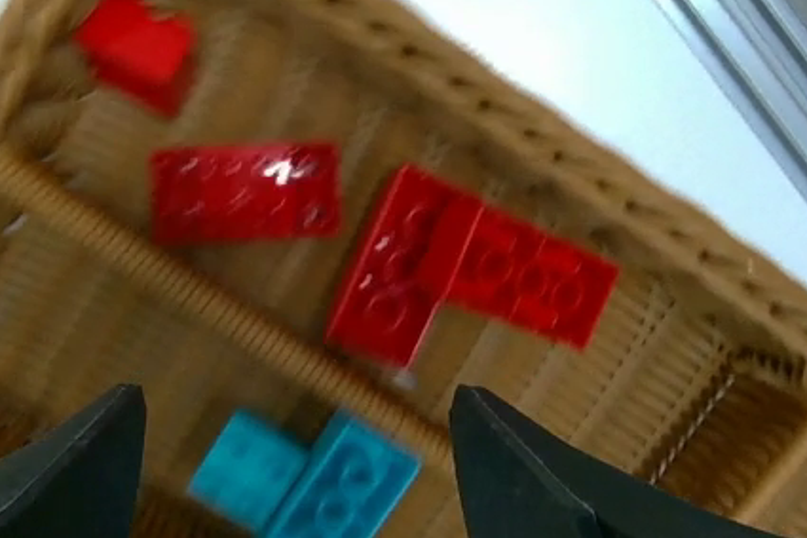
farther object (the red lego at column 137, row 50 | the wicker tray) = The wicker tray.
the red lego at column 137, row 50 real width = 4 centimeters.
